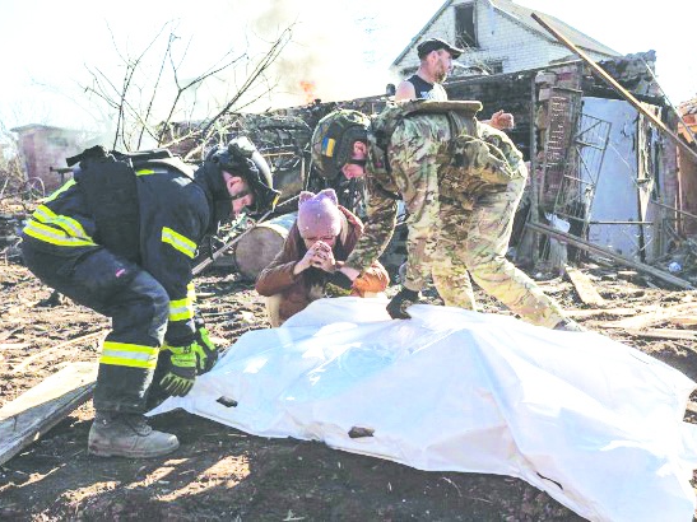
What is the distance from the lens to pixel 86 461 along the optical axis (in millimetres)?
2930

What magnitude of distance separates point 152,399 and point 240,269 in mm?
4901

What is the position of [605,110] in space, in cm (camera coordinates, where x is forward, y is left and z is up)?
(1112, -436, 256)

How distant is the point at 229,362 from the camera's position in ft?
11.2

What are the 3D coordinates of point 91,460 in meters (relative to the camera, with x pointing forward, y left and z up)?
(2.93, 1.16, -0.90)

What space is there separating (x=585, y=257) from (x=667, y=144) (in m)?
3.83

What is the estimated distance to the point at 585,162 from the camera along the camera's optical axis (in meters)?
11.0

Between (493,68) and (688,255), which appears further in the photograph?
(493,68)

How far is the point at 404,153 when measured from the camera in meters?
3.28

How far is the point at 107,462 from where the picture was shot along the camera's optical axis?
288cm

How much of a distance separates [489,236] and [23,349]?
4010 millimetres

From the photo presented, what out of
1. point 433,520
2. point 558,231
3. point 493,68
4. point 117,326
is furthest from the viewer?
point 493,68

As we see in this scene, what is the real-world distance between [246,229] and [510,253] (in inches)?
162

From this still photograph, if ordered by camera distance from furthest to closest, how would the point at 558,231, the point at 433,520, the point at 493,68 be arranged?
the point at 493,68 → the point at 558,231 → the point at 433,520

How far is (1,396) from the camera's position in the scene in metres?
3.88

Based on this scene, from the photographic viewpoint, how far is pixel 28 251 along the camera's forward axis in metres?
2.93

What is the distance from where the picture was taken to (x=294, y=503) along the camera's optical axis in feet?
8.17

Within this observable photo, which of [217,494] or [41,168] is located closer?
[217,494]

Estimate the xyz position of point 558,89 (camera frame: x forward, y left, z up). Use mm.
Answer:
(10362, -3320, 2708)

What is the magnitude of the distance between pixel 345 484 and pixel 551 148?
29.3 feet

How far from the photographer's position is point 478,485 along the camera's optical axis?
2.51 meters

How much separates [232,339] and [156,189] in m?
2.49

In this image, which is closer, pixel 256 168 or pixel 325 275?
pixel 256 168
